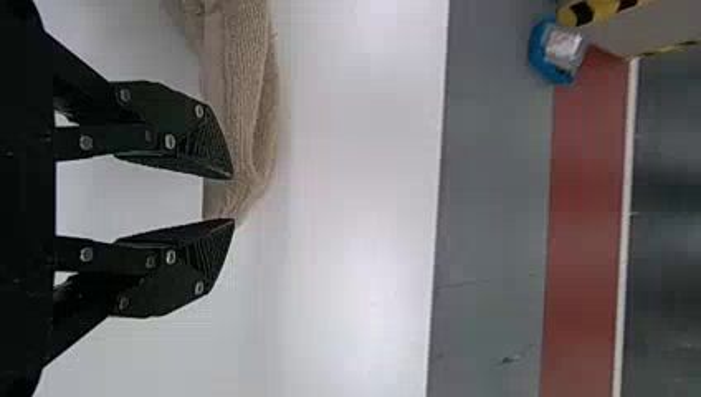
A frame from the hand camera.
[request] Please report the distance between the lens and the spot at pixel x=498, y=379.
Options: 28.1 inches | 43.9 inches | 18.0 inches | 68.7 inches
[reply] 68.7 inches
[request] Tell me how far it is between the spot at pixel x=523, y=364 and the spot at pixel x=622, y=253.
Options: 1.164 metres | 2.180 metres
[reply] 1.164 metres
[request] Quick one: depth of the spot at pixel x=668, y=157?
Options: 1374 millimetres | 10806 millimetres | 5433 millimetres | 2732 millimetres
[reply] 2732 millimetres
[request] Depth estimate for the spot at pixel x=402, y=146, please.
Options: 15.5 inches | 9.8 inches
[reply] 15.5 inches
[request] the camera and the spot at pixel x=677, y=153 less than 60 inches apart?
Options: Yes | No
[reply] No
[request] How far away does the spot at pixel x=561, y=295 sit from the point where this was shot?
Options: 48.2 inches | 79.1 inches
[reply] 79.1 inches
